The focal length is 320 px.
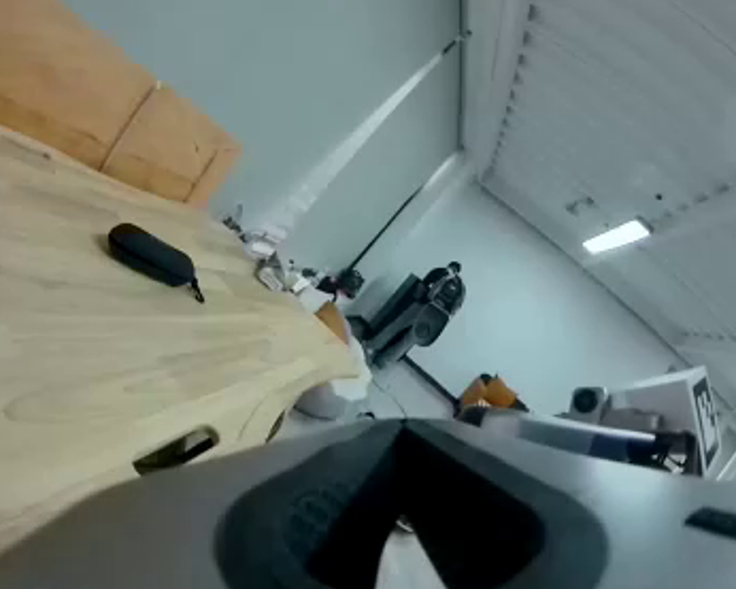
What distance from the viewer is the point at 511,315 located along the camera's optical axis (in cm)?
394.0

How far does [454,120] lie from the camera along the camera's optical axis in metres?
2.954

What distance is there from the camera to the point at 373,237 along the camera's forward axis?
3.560 metres

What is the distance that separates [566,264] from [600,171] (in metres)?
1.796

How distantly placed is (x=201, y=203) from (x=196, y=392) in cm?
82.9

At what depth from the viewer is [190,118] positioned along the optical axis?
755 millimetres

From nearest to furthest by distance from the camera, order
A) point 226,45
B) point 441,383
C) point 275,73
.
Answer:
point 226,45 < point 275,73 < point 441,383

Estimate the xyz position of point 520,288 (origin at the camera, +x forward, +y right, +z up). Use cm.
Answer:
(398.6, 201.6, 6.2)

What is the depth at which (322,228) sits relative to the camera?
247.4cm

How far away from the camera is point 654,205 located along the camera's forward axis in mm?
2224

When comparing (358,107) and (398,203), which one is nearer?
(358,107)

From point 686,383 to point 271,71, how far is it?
1.479m

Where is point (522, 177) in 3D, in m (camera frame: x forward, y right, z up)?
(3.618, 1.949, 1.473)

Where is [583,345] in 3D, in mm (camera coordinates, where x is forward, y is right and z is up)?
(3777, 2883, -743)

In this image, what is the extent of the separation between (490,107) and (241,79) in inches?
97.45

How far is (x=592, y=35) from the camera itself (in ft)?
4.544

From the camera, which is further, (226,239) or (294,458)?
(226,239)

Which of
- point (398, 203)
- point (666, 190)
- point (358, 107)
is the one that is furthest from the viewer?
point (398, 203)

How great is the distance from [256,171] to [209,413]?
139.1 cm

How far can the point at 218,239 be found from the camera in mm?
909

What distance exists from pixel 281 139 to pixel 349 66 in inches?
20.48

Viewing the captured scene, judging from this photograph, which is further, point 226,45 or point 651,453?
point 226,45

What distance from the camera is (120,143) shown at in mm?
642
